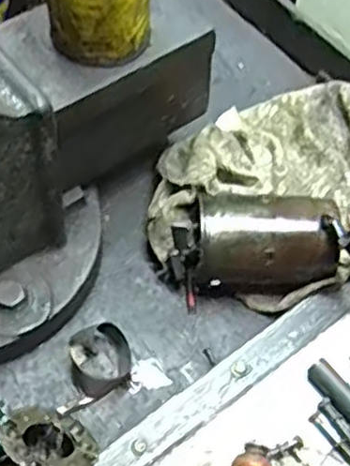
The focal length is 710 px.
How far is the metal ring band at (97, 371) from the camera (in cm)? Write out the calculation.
Edge pixels: (101, 322), (101, 398)
True size ~ 6.1 cm
Size in the image = 398 - 322 = 76 px
Distance from the camera = focal length * true size / size in the image = 710 * 6.1 / 76 = 57.0 cm
